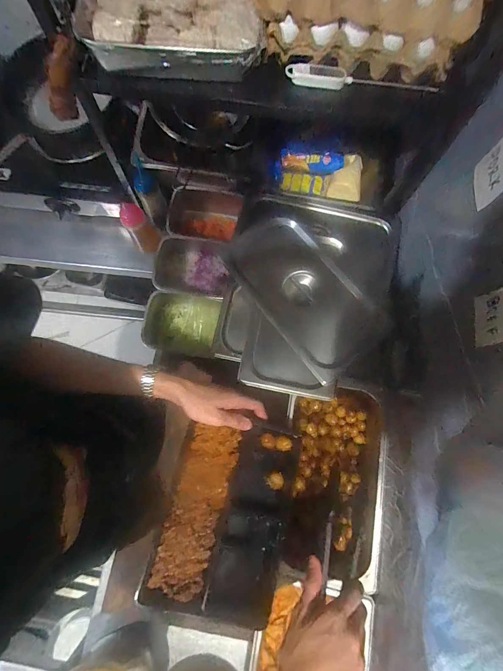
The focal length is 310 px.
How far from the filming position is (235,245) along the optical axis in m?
0.626

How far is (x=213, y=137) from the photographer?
0.725 meters

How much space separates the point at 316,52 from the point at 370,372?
19.51 inches

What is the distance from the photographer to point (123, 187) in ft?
2.292

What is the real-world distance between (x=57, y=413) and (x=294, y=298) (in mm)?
419

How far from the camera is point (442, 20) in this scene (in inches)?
15.55

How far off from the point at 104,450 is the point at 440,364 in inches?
20.67

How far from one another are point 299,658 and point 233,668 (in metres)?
0.415

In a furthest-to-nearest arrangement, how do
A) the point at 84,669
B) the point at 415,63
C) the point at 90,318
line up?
the point at 90,318, the point at 84,669, the point at 415,63

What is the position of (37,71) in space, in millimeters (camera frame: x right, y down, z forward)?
(-512, -629, 730)

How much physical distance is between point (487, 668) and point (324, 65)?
2.077 feet

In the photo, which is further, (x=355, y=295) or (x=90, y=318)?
(x=90, y=318)

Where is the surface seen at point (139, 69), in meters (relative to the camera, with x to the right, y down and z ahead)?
(-0.158, -0.377, 0.434)

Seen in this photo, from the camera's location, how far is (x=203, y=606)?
16.40 inches

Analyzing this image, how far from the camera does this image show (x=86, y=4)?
17.89 inches

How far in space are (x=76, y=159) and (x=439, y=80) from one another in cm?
73.7

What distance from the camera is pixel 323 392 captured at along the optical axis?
52.5 centimetres

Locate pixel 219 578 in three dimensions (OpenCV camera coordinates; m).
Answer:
(-0.046, 0.347, 0.437)

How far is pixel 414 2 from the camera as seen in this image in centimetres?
39.3

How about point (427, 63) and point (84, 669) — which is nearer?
point (427, 63)

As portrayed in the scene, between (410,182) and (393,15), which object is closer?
(393,15)

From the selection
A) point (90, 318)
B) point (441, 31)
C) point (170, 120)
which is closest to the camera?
point (441, 31)

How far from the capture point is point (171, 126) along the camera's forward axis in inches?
26.81
